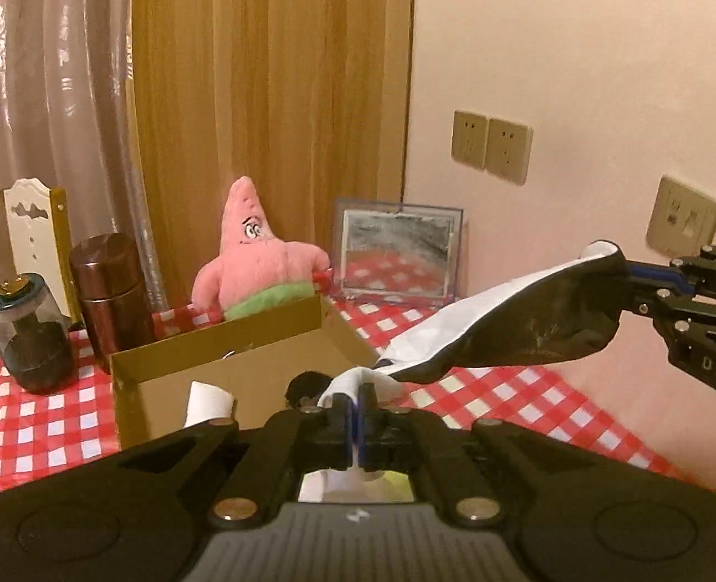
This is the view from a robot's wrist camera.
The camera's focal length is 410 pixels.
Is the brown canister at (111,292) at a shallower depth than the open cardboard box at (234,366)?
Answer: yep
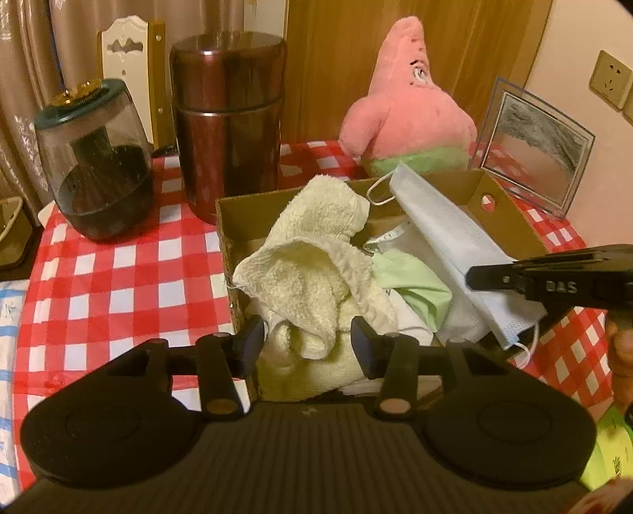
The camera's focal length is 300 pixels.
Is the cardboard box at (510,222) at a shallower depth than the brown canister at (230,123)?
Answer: nope
